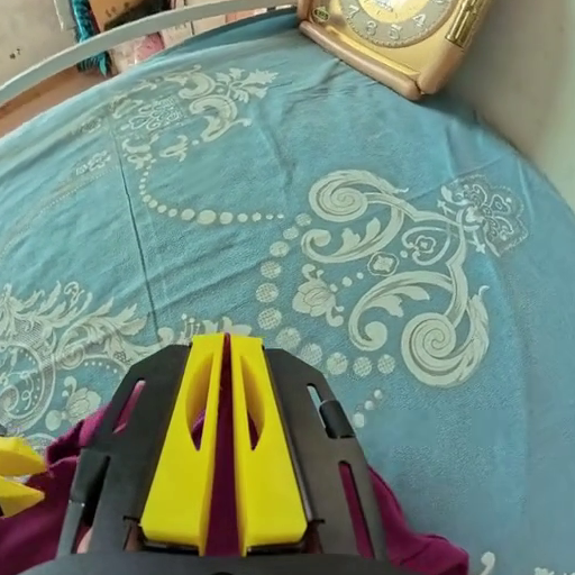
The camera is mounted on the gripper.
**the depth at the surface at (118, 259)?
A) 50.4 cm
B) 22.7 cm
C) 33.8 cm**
C

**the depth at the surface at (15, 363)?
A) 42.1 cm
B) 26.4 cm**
B

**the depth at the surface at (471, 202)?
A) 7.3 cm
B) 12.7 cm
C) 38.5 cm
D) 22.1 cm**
C

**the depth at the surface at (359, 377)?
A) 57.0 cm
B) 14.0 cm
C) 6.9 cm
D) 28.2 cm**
D

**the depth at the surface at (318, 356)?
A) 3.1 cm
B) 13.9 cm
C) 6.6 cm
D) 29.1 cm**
D

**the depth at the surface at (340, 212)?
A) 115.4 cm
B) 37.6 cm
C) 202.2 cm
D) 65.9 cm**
B

